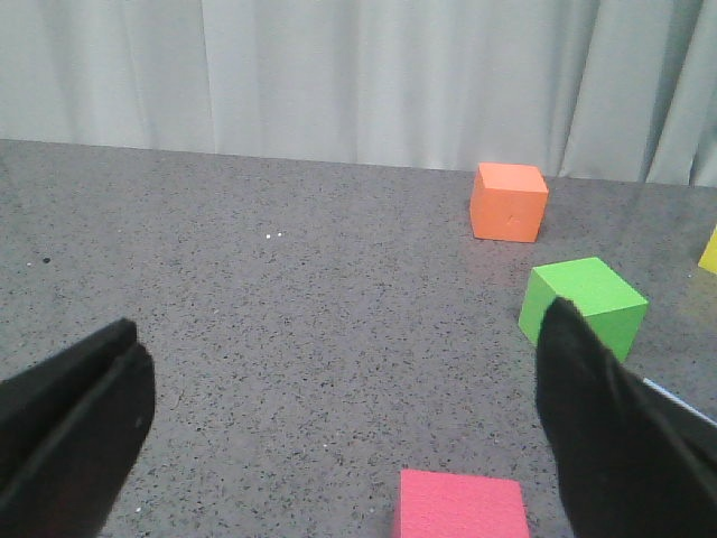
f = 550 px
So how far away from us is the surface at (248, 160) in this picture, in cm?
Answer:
I'd estimate 70.4 centimetres.
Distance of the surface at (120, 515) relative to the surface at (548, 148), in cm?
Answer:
Somewhere around 59.4 centimetres.
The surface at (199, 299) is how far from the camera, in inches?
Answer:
Roughly 18.8 inches.
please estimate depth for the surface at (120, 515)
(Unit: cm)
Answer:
Close to 31.8 centimetres.
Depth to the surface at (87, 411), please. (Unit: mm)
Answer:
77 millimetres or so.
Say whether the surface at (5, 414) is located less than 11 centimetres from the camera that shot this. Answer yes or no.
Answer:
yes
